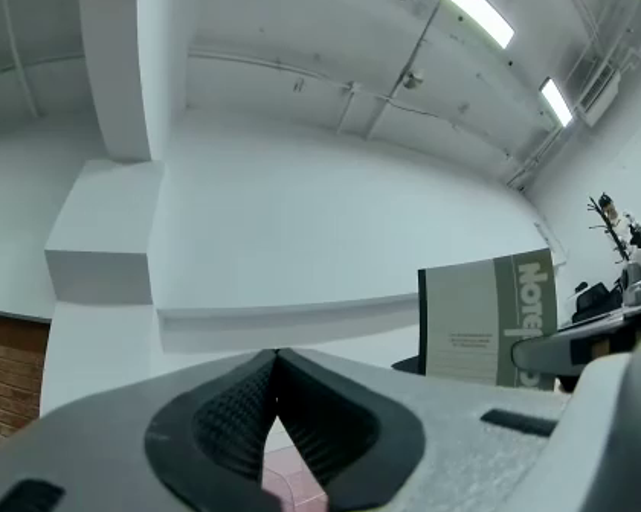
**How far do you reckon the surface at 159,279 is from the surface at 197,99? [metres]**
Approximately 1.61 m.

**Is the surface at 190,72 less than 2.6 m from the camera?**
yes

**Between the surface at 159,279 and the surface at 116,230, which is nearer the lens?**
The surface at 116,230 is closer to the camera.

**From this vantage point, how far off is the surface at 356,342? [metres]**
1.21 m or so.

